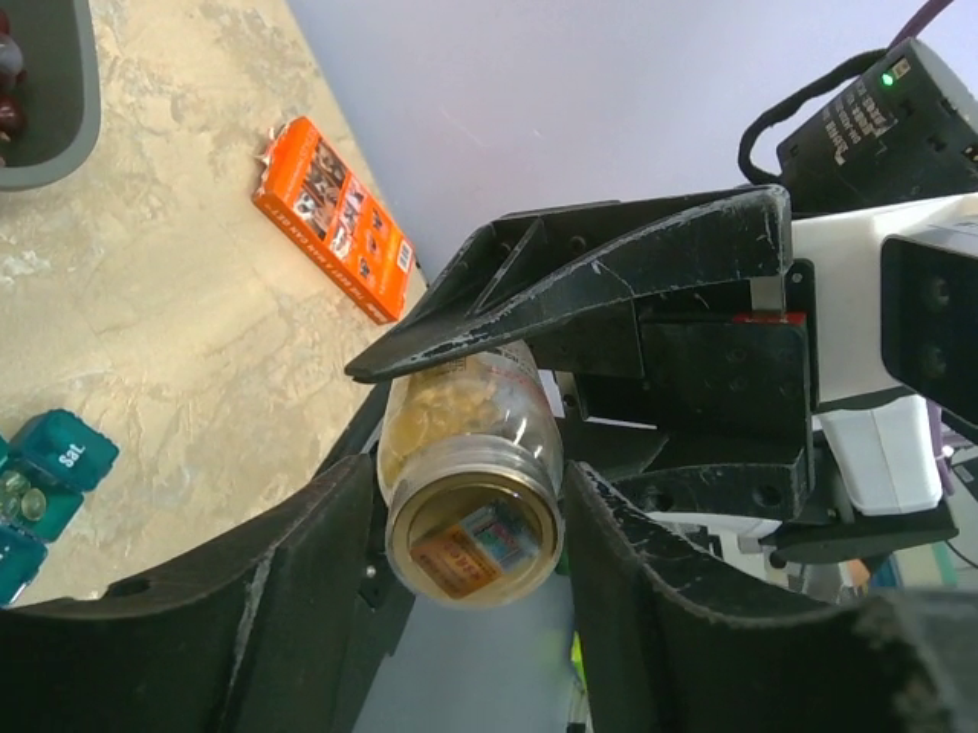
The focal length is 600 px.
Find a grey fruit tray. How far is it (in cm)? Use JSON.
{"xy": [52, 34], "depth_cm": 29.8}
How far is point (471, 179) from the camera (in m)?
0.668
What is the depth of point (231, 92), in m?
0.471
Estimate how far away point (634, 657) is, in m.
0.074
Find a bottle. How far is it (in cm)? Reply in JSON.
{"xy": [469, 454], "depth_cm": 13.1}
